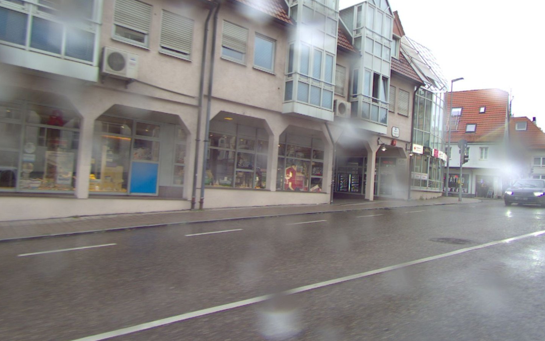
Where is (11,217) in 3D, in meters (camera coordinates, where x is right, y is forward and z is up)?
(-6.21, 8.63, -1.08)

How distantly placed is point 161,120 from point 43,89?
4.74 m

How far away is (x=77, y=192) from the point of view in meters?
9.62

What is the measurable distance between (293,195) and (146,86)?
23.4 feet

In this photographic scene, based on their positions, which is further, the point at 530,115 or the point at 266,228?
the point at 530,115

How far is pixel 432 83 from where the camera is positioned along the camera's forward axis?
74.7ft

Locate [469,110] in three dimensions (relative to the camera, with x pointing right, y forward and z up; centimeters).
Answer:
(2282, 4456, 676)

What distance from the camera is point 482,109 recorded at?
43.7 meters

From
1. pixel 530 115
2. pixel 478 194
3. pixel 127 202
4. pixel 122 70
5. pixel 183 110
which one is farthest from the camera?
pixel 530 115

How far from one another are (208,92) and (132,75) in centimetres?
266

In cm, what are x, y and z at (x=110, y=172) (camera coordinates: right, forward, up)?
(-556, 1261, -8)

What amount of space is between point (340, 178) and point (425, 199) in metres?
7.41

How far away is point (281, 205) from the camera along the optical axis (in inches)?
528

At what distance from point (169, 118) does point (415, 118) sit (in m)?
14.3

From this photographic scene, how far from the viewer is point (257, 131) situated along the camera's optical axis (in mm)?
16571

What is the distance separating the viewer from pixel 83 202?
9.72 meters

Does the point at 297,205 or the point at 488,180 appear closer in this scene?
the point at 297,205

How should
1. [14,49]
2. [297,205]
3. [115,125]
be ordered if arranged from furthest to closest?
[115,125] > [297,205] > [14,49]

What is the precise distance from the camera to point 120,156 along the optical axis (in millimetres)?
15775

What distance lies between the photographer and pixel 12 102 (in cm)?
1230

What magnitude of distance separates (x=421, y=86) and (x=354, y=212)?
1287cm

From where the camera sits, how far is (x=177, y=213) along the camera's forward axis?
10800mm

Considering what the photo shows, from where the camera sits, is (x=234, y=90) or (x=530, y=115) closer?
(x=234, y=90)
